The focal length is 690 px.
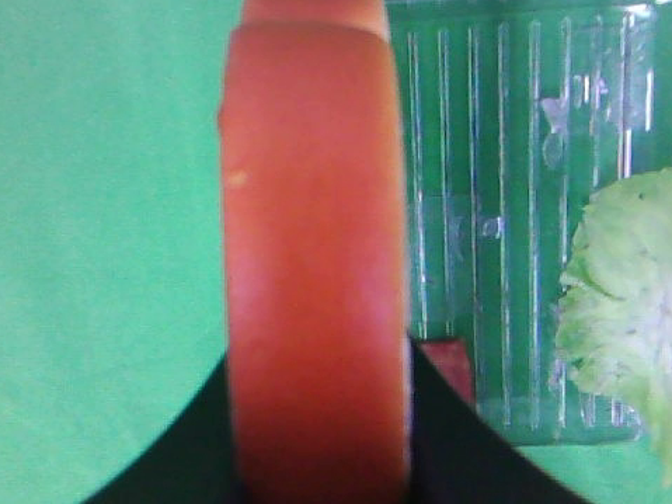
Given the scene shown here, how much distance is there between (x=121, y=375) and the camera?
0.30 metres

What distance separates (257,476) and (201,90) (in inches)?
8.35

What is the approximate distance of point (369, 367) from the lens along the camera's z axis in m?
0.07

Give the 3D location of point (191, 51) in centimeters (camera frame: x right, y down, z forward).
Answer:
(-5.5, -7.7, 25.9)

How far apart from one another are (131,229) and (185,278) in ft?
0.10

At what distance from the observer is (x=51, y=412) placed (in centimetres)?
30.6

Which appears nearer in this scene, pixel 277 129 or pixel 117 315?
pixel 277 129

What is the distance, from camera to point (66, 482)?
0.32 meters

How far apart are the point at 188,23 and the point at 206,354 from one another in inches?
5.34

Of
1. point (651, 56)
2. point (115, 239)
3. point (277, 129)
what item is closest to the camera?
point (277, 129)

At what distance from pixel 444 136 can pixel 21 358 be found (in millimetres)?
201

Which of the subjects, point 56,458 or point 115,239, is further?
point 56,458

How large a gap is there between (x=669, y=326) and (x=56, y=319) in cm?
24.0

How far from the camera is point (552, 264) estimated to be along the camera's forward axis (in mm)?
278

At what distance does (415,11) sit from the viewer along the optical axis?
0.25 m

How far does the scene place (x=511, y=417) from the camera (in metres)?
0.30

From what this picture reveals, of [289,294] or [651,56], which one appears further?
[651,56]

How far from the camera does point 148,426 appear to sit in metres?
0.31

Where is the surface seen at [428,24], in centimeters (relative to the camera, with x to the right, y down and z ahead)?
(3.4, -8.4, 25.1)

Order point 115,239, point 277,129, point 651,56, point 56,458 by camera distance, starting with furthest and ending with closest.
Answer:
point 56,458 → point 115,239 → point 651,56 → point 277,129

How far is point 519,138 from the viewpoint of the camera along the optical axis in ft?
0.86

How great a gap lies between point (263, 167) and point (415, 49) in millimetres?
204

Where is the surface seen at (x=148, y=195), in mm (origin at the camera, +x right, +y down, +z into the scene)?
(-76, -23, 277)
